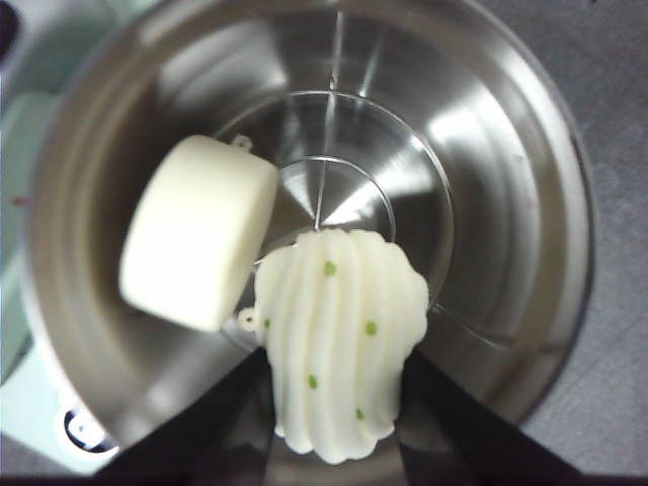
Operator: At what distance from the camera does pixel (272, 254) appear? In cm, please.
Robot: 11.4 centimetres
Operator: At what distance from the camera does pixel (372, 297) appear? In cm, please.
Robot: 10.2 centimetres
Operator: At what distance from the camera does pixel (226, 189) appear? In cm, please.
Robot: 13.9 centimetres
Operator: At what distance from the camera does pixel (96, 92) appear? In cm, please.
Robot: 11.7 centimetres
